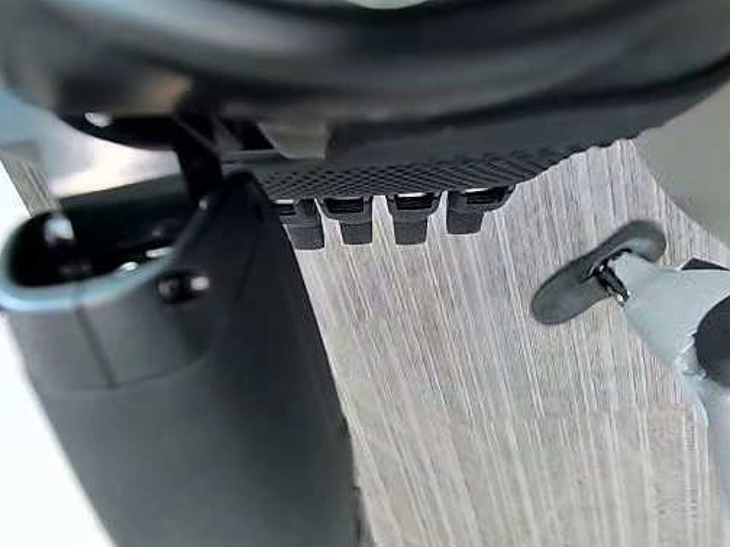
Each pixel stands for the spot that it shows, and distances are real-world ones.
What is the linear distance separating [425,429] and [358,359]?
0.172 metres

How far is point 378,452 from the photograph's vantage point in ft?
2.556

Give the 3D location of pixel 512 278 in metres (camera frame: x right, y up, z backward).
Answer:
(0.202, -0.007, -0.596)

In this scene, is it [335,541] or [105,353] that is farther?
[335,541]

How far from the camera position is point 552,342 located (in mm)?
622

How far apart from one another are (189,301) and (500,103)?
42 mm

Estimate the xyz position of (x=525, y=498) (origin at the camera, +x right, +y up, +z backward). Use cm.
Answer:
(28.1, -39.6, -74.5)

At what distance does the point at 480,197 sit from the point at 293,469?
0.078m

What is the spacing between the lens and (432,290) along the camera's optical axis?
63.1cm

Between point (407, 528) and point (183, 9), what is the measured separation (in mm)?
973

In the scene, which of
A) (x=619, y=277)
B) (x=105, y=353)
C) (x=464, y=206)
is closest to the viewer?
(x=105, y=353)

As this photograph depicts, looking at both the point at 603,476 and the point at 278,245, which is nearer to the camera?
the point at 278,245

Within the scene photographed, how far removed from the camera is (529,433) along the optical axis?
691 millimetres

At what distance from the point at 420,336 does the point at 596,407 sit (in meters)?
0.287

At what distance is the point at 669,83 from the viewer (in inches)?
2.14

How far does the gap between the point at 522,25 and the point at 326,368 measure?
0.057 m

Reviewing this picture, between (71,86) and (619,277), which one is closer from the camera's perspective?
(71,86)

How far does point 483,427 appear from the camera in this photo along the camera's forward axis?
0.708 metres

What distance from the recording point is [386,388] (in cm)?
72.0

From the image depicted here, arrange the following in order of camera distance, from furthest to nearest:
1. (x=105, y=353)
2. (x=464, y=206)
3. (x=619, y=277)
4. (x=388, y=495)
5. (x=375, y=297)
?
(x=388, y=495)
(x=375, y=297)
(x=619, y=277)
(x=464, y=206)
(x=105, y=353)

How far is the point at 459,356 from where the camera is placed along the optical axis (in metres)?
0.665

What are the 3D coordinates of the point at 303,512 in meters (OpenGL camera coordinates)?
(-0.009, -0.036, -0.064)

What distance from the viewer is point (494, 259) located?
0.590 meters
